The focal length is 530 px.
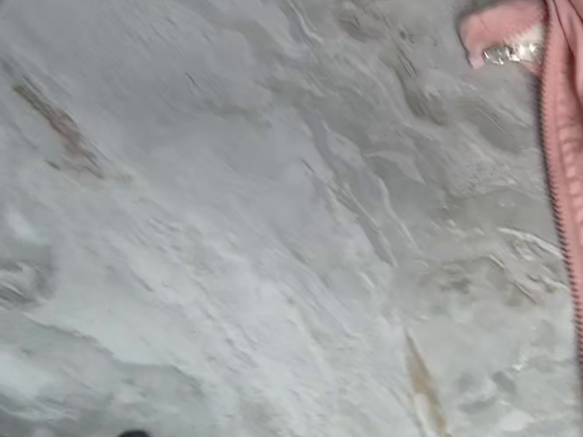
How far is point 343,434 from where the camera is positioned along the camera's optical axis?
0.854ft

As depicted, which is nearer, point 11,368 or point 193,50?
point 11,368

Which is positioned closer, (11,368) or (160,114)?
(11,368)

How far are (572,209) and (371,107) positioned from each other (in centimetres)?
13.2

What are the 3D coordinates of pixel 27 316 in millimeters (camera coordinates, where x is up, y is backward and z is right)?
(-40, -289, -118)

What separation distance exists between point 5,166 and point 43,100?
3.9 centimetres

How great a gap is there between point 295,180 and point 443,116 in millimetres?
98

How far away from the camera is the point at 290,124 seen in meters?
0.316

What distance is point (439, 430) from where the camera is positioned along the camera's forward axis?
0.257 metres

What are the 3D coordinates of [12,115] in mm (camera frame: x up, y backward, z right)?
(54, -325, -144)

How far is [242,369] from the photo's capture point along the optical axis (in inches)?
10.77

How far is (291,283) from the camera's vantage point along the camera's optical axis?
0.936 ft

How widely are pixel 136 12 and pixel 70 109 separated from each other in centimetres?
7.0

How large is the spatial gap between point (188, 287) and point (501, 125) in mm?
199

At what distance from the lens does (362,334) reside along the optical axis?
274 millimetres

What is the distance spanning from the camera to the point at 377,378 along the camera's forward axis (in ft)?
0.875

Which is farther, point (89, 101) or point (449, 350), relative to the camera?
point (89, 101)

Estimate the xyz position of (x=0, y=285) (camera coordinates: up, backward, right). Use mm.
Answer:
(-28, -294, -132)

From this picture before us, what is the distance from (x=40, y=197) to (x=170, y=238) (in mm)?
68

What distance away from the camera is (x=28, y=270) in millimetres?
296

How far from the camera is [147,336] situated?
281 millimetres
